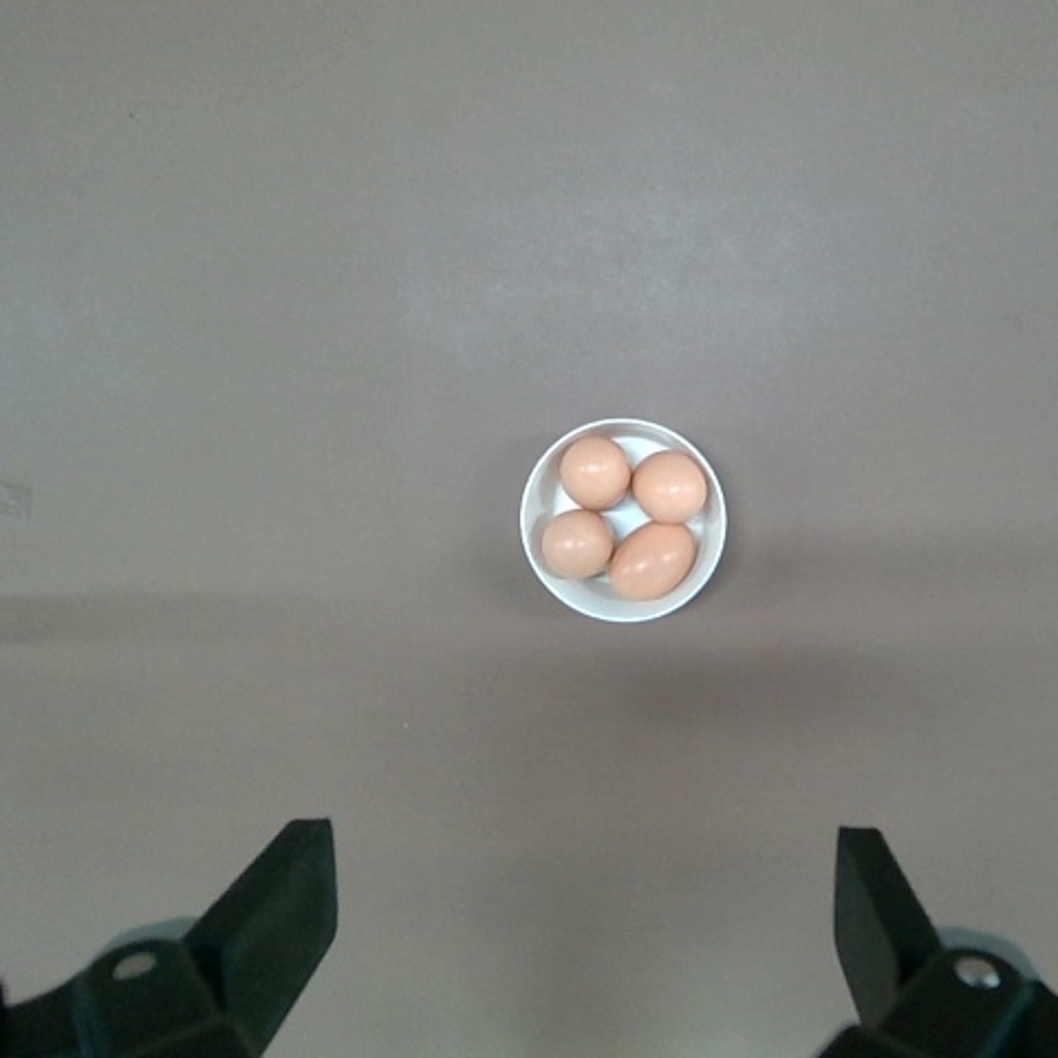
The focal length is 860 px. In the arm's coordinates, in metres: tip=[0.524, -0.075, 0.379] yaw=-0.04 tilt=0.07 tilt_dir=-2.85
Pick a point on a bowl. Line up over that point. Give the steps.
Bowl: at (624, 521)
Spot straight below the gripper: (664, 555)
Gap right in the picture ≈ -0.025 m
Gap up in the picture ≈ 0.016 m
Picture right, in the arm's axes = (cos(yaw), sin(yaw)) = (cos(-0.04), sin(-0.04)) = (0.999, -0.040)
Picture up, in the arm's axes = (-sin(yaw), cos(yaw)) = (0.040, 0.999)
Move = gap right × picture right + gap up × picture up = -0.025 × (0.999, -0.040) + 0.016 × (0.040, 0.999) = (-0.024, 0.017) m
Goal = tip + move = (0.524, -0.075) + (-0.024, 0.017) = (0.500, -0.058) m
Length of the move = √((-0.024)² + 0.017²) = 0.029 m
Lined up before the move (within 0.02 m)? 0.029 ≥ 0.02, so no
